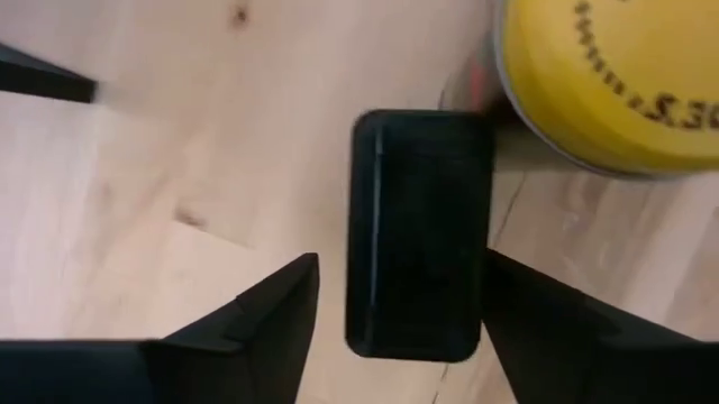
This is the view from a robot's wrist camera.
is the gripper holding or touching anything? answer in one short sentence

there's a dark boxy object between its fingers, and the right finger looks to be touching it.

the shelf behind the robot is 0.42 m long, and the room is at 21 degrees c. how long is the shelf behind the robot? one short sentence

the shelf behind the robot is 0.42 m long.

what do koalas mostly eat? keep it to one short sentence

koalas mostly eat eucalyptus leaves.

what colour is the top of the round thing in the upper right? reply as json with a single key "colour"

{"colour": "yellow"}

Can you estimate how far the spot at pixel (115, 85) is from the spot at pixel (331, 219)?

11.8 cm

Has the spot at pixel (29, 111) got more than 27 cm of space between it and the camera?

no

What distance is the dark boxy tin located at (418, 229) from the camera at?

7.8 cm

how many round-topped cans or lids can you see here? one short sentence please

there's just one, in the top right corner.

